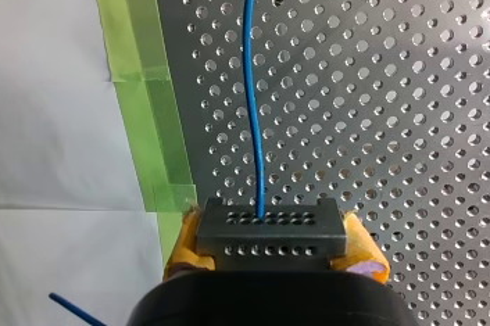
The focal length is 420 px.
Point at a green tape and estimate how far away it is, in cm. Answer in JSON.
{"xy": [131, 17], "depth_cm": 33.4}
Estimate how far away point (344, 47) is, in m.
0.318
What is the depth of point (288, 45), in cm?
32.4
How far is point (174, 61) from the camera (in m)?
0.340
